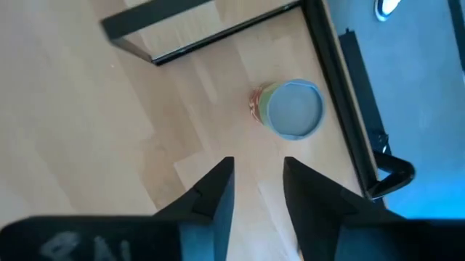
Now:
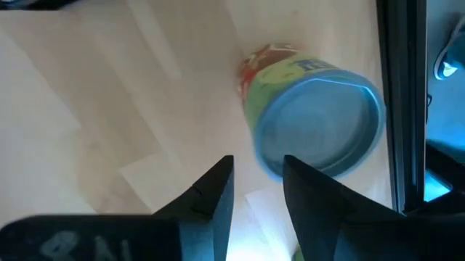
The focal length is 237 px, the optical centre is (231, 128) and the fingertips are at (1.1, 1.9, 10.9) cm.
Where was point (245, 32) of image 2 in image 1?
[252, 75]
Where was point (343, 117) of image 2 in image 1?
[307, 104]
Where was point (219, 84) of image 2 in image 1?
[239, 103]
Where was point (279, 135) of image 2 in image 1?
[274, 122]
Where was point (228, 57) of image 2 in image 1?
[243, 88]
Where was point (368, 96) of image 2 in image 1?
[315, 91]
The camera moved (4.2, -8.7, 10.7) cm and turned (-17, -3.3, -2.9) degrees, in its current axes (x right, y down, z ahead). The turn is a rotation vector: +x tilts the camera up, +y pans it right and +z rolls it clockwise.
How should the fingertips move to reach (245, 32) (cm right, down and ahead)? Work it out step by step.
Match in image 1: (252, 75)
Lens distortion: small
Corrected for the turn = (252, 75) rotated by (17, 3.3, 2.9) degrees = (274, -6)
Shift in y = -6 - 32 = -38 px
Pixels from centre = -6 - 128 = -134 px
Depth = (focal length × move down - pixels from centre × move ahead) / shift = (237 × (-8.7) - (-134) × 10.7) / (-38) = (-2061.9 - (-1433.8)) / (-38) = -628.1 / (-38) = 16.5 cm
Right of the camera = (x - centre x) × depth / focal length = (245 - 231) × 16.5 / 237 = 1.0 cm
Down from the camera = (y - centre y) × depth / focal length = (32 - 128) × 16.5 / 237 = -6.7 cm
From the fingertips = (right, down, depth) - fingertips = (1.0, -6.7, 16.5) - (1.1, 1.9, 10.9) = (-0.1, -8.6, 5.6) cm
Between the fingers? no
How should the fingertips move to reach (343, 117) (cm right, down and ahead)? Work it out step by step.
Match in image 1: (307, 104)
Lens distortion: small
Corrected for the turn = (307, 104) rotated by (17, 3.3, 2.9) degrees = (332, 32)
Shift in y = 32 - 117 = -85 px
Pixels from centre = 32 - 128 = -96 px
Depth = (focal length × move down - pixels from centre × move ahead) / shift = (237 × (-8.7) - (-96) × 10.7) / (-85) = (-2061.9 - (-1027.2)) / (-85) = -1034.7 / (-85) = 12.2 cm
Right of the camera = (x - centre x) × depth / focal length = (343 - 231) × 12.2 / 237 = 5.8 cm
Down from the camera = (y - centre y) × depth / focal length = (117 - 128) × 12.2 / 237 = -0.6 cm
From the fingertips = (right, down, depth) - fingertips = (5.8, -0.6, 12.2) - (1.1, 1.9, 10.9) = (4.7, -2.5, 1.3) cm
Between the fingers? no
